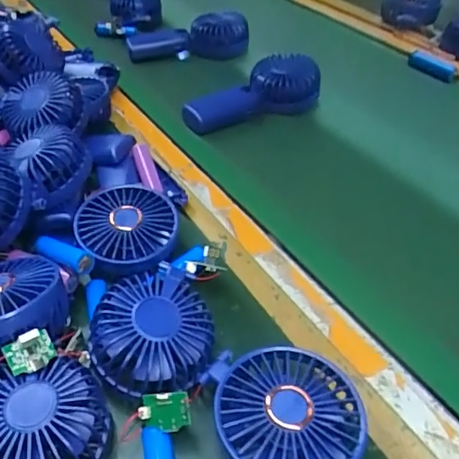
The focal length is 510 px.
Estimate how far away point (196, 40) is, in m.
0.725
